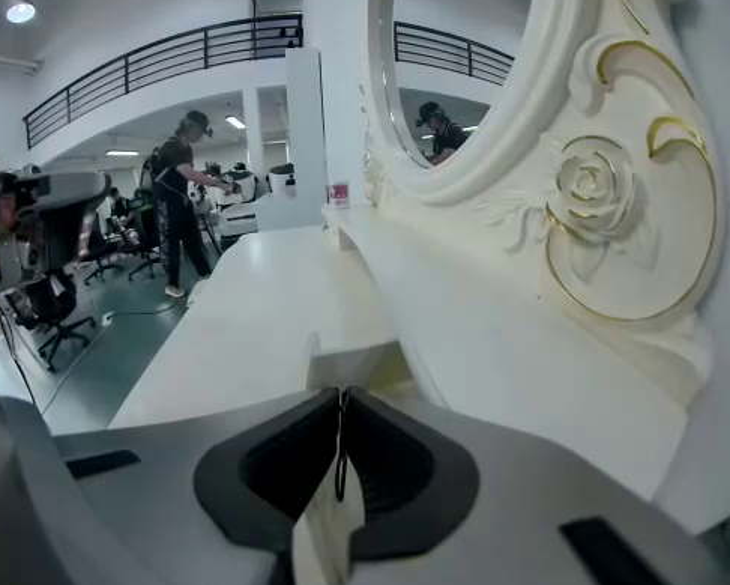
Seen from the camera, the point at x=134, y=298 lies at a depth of 181.8 cm.
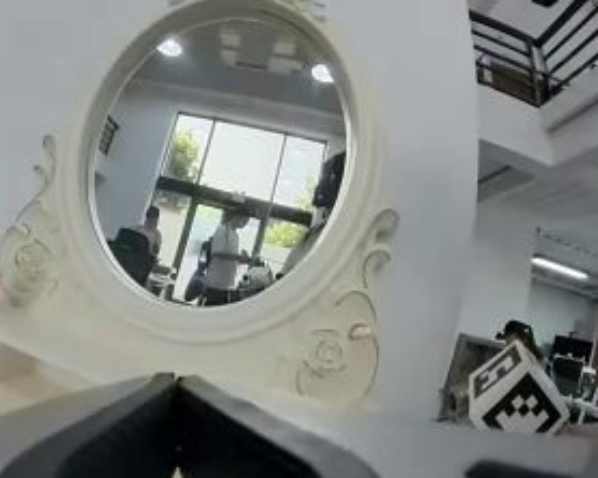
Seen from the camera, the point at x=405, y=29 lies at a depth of 62.0 cm.
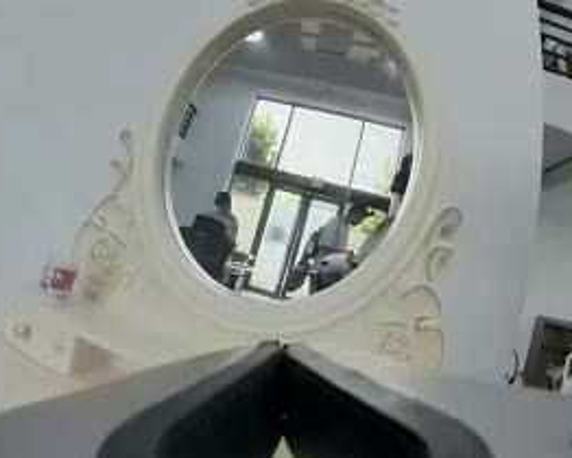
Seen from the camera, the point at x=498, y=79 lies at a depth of 54.2 cm.
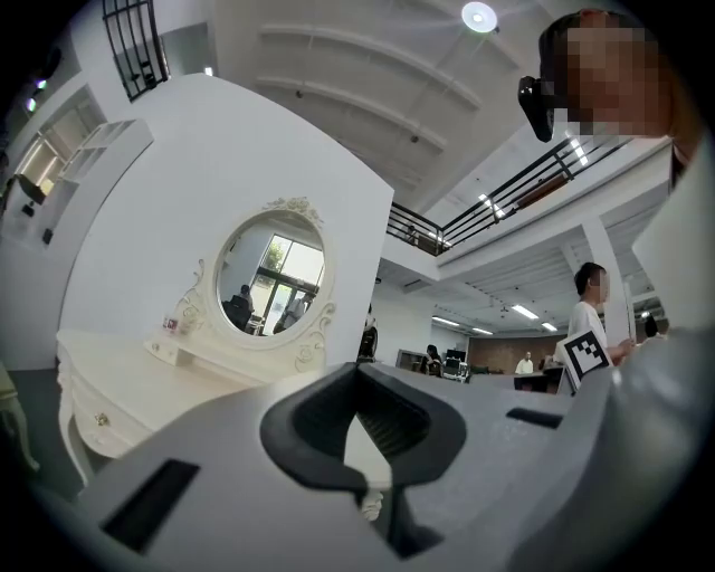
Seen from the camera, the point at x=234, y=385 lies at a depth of 46.4 cm.
